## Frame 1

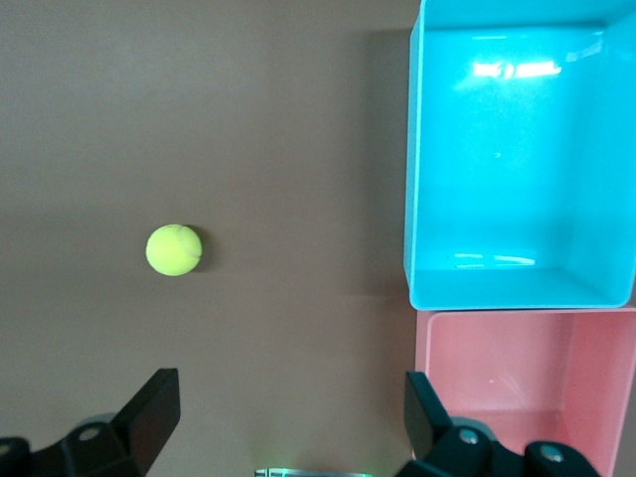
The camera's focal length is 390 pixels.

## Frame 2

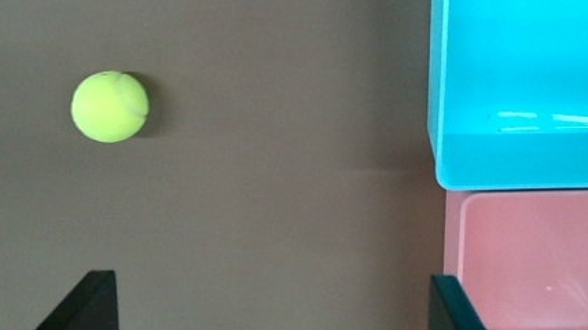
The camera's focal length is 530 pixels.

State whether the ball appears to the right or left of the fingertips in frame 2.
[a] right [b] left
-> b
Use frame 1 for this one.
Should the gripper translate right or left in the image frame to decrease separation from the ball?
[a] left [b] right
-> a
